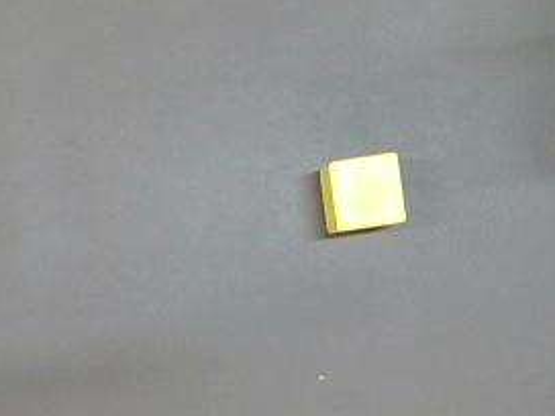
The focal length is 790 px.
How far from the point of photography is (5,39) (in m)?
0.594

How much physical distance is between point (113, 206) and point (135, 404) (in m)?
0.152

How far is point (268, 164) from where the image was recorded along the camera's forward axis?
1.998ft

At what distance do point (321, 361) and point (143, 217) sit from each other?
0.175 meters

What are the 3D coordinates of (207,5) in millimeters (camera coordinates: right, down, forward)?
(-54, -149, 611)

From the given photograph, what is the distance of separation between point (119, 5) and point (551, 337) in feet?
1.354

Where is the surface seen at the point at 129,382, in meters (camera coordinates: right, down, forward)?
(-0.113, 0.133, 0.586)

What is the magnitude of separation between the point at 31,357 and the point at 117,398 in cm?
7.3

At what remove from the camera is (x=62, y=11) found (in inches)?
23.60

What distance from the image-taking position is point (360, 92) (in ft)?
2.032

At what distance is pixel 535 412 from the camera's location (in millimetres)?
617

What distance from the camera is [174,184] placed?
600 millimetres

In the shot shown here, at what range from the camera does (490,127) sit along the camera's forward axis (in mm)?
627

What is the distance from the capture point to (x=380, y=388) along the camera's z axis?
606mm

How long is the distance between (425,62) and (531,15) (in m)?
0.086

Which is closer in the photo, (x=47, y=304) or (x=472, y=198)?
(x=47, y=304)

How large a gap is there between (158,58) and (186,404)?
26.2 centimetres

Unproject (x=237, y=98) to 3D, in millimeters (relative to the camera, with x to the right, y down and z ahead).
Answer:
(-31, -80, 610)

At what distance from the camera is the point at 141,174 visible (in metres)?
0.598
